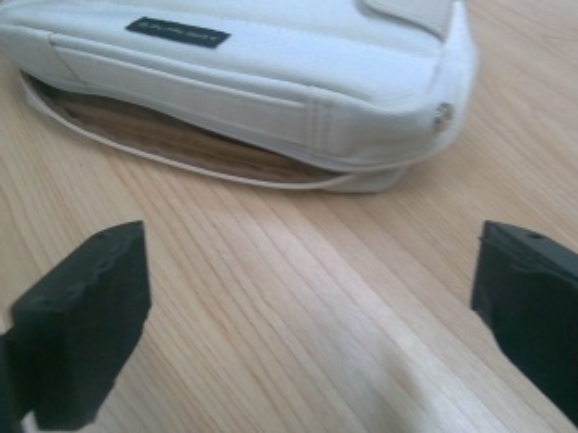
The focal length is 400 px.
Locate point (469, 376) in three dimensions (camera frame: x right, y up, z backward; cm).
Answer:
(6.1, -5.4, -13.7)

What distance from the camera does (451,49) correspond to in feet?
0.513

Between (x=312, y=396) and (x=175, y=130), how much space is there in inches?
5.19

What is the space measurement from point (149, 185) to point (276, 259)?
7.1 cm

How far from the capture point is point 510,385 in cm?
13.5

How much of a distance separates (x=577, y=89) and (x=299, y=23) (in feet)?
0.472

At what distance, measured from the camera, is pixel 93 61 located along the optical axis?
16.1 centimetres

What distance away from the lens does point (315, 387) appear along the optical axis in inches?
5.37

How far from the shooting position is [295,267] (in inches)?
6.27

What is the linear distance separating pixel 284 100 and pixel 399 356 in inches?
3.90

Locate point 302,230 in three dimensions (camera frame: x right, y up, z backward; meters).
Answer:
(0.006, -0.006, -0.168)

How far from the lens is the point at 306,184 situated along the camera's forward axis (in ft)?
0.559

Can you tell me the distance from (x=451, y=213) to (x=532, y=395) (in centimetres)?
7.1

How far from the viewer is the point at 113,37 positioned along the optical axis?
0.156 meters

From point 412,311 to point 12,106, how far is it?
23.0 cm

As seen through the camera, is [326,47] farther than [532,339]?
Yes

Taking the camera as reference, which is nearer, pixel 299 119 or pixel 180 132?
pixel 299 119

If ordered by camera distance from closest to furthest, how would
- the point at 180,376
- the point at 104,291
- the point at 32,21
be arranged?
the point at 104,291, the point at 180,376, the point at 32,21

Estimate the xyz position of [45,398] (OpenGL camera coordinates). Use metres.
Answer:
(-0.039, -0.029, -0.063)

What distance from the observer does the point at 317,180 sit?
170mm

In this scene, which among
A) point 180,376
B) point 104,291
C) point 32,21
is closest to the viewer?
point 104,291

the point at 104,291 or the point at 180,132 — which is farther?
the point at 180,132

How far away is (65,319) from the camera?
2.38 inches
